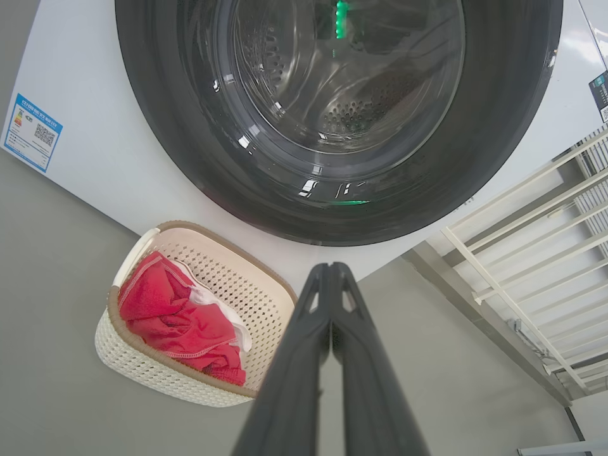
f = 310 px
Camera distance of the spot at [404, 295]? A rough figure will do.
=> 1.3 m.
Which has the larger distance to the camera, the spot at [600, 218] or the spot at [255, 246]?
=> The spot at [600, 218].
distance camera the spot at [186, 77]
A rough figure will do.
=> 0.4 m.
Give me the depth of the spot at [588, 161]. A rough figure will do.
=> 1.4 m.
